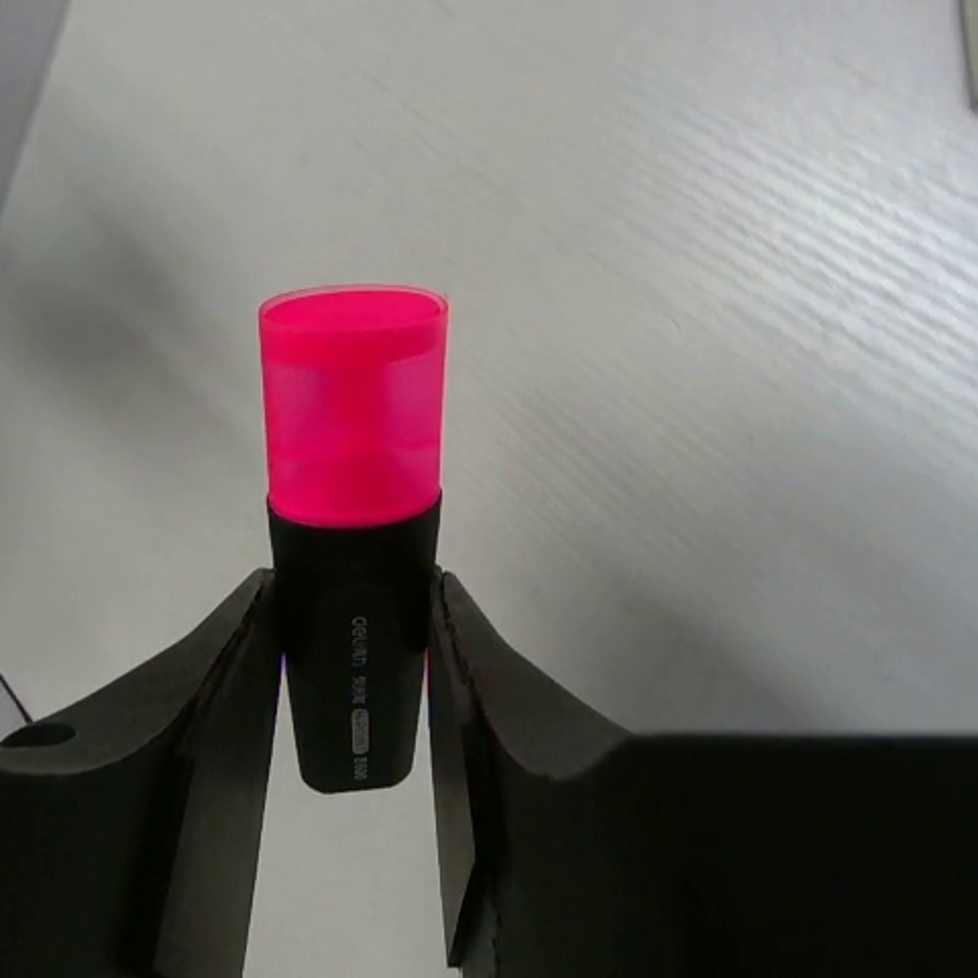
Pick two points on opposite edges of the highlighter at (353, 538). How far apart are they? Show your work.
Physical size ≈ 2.7 cm
Endpoints: (272, 538), (437, 538)
Size in the image = 437 - 272 = 165 px
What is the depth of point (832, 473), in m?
0.233
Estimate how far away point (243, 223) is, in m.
0.343
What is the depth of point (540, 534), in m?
0.283
